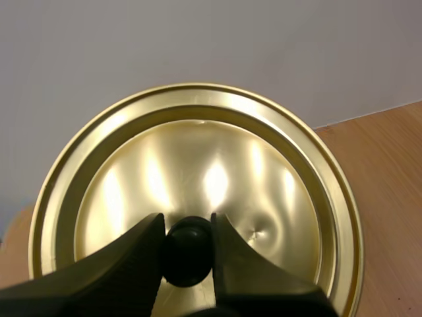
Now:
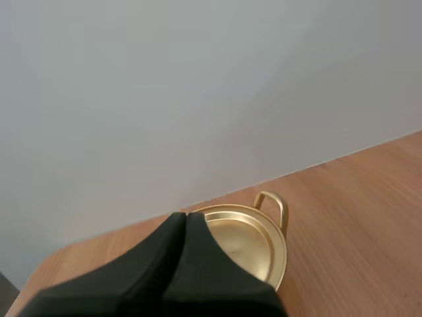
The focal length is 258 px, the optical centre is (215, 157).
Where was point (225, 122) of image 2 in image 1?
[231, 78]
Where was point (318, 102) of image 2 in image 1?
[346, 60]
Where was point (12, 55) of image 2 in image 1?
out of view
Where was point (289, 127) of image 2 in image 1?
[305, 87]
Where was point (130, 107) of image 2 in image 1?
[104, 55]
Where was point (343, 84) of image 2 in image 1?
[384, 39]
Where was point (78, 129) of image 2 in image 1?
[31, 81]
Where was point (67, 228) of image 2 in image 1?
[37, 183]
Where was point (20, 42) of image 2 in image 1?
out of view
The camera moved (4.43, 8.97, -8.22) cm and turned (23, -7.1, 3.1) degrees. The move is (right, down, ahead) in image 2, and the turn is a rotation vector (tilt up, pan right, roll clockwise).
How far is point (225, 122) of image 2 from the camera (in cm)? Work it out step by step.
Match in image 1: (231, 78)
Lens distortion: small
Without the rotation = (231, 78) rotated by (-23, 7.1, -3.1) degrees = (261, 182)
Parallax in y = 182 - 122 = 60 px
Pixels from centre = 182 - 157 = 25 px
Depth = (focal length × move down - pixels from centre × move ahead) / parallax = (258 × 8.97 - 25 × (-8.22)) / 60 = (2314.26 - (-205.5)) / 60 = 2519.76 / 60 = 42.0 cm
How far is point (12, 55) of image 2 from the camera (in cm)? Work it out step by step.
Match in image 1: out of view, so can't triangulate
Estimated depth ≈ 33.5 cm
